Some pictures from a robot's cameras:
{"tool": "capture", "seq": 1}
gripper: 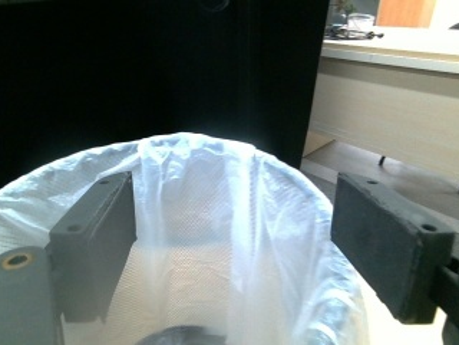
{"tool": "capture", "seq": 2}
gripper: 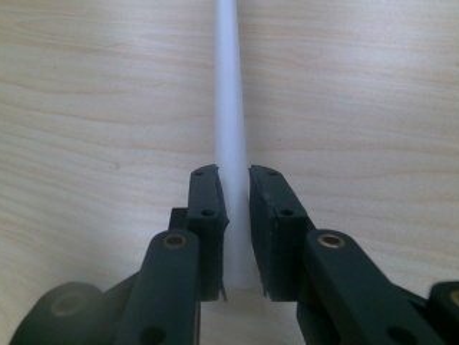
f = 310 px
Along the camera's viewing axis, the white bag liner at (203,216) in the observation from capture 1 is 0.30 m out.
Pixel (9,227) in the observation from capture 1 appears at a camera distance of 0.21 m.
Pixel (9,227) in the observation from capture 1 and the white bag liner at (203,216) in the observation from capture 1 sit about 0.16 m from each other.
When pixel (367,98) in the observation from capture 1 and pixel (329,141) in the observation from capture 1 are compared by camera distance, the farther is pixel (329,141) in the observation from capture 1.
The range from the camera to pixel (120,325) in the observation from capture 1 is 0.33 m.
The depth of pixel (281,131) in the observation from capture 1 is 1.56 m.
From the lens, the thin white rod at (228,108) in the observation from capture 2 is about 0.13 m away.
